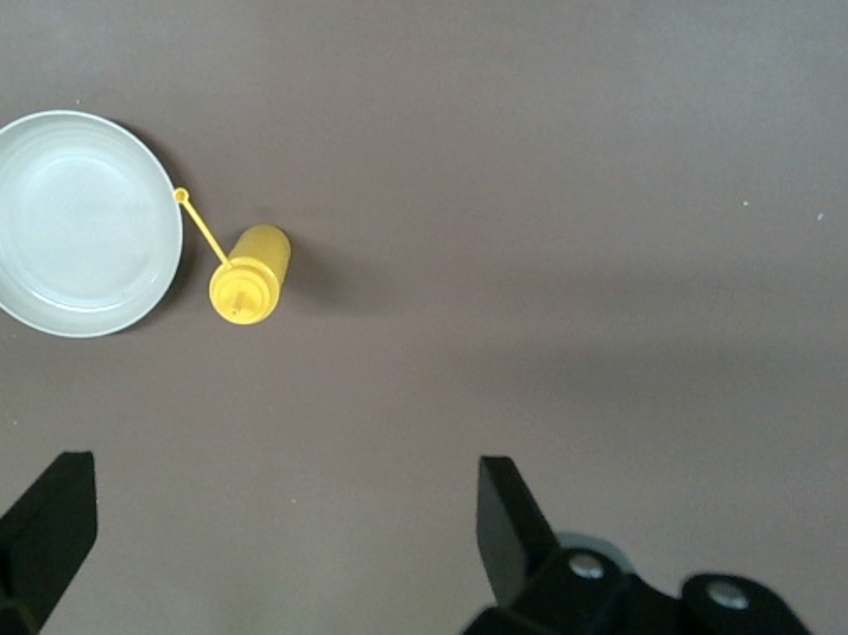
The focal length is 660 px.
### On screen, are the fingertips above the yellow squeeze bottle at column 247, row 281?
No.

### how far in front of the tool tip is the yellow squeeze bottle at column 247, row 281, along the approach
Around 27 centimeters forward.

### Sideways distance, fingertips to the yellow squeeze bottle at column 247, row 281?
Best guess: 4 centimeters to the left.

